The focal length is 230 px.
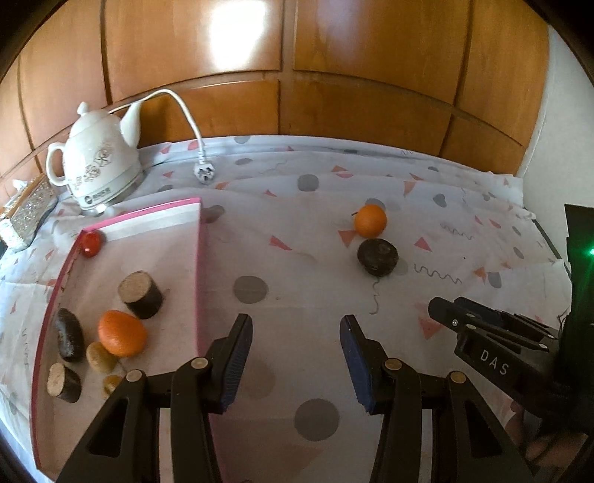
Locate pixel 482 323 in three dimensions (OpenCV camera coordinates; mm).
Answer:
(117, 41, 103)

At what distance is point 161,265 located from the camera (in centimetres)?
20.2

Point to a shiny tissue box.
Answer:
(23, 216)

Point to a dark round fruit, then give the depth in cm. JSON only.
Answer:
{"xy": [378, 257], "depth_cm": 20.7}

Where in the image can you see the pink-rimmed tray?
(193, 260)

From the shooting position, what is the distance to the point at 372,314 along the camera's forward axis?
0.186 meters

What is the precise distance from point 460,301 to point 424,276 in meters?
0.059

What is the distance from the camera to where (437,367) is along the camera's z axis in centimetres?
14.9

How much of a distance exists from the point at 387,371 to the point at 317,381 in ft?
0.286

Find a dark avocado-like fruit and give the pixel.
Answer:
[69,340]

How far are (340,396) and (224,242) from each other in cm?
17.9

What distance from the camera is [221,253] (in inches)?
8.54

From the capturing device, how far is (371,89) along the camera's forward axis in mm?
334

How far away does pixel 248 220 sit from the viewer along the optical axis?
9.89 inches

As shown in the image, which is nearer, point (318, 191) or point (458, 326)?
point (458, 326)

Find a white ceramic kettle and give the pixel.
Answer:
(99, 164)

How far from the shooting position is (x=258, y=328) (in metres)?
0.169

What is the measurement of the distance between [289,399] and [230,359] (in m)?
0.081

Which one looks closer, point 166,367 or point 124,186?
point 166,367

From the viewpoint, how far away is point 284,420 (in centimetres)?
12.4

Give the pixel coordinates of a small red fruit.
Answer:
(90, 242)

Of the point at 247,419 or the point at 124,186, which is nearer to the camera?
the point at 247,419

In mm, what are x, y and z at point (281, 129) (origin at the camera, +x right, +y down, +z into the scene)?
(-28, -252, 397)
